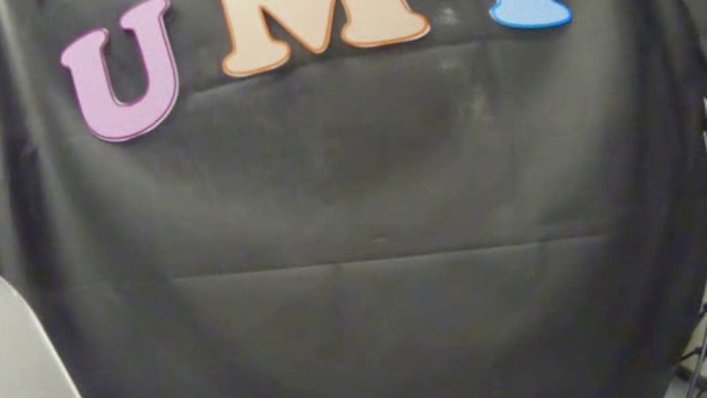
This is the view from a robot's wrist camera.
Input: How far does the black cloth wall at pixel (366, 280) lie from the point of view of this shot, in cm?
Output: 64.9
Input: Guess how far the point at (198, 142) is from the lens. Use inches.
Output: 27.8
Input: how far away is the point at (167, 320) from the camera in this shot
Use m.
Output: 0.695
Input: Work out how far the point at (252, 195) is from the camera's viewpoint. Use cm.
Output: 69.0
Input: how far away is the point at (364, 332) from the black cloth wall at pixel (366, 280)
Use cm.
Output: 9.8
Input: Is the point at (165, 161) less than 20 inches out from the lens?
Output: Nope.
